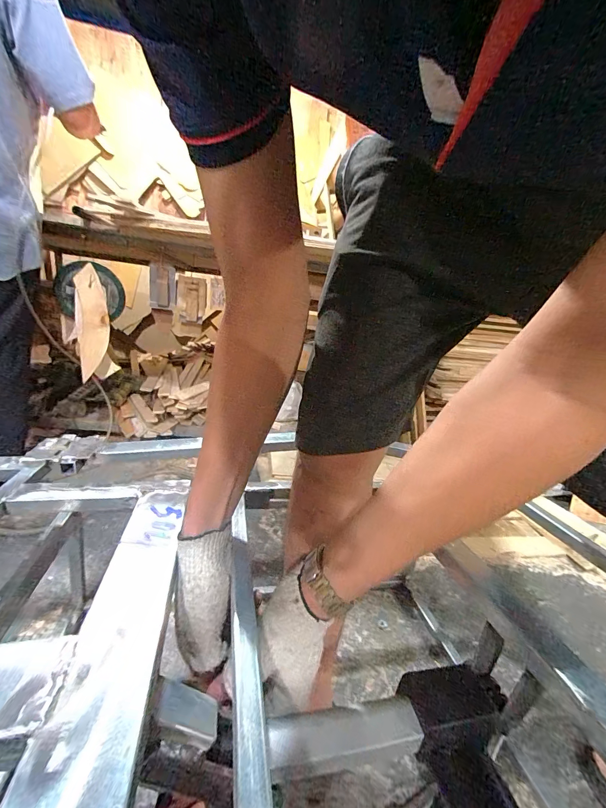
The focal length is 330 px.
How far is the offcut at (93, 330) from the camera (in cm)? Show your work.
Edges: (88, 263), (90, 378)
Physical span: about 36.4 cm
Span in pixels = sqrt((90 - 88)^2 + (378 - 263)^2) = 115 px
Depth = focal length * physical span / span in pixels = 330 * 36.4 / 115 = 104.5 cm
